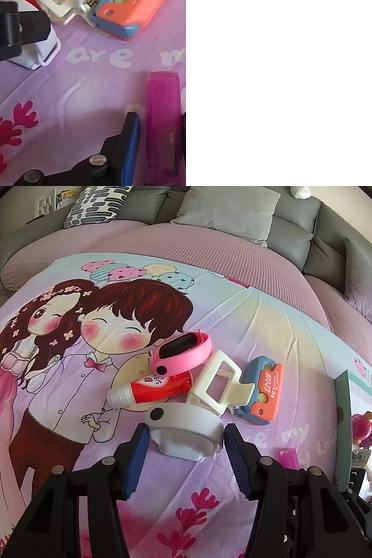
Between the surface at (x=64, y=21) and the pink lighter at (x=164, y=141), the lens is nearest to the pink lighter at (x=164, y=141).
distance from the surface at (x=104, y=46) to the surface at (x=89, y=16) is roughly 27 millimeters
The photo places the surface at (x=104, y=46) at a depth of 152 millimeters.
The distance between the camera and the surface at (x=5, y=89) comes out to 161 millimeters.
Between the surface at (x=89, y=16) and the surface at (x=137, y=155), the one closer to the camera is the surface at (x=137, y=155).
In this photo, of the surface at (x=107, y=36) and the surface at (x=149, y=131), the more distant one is the surface at (x=107, y=36).
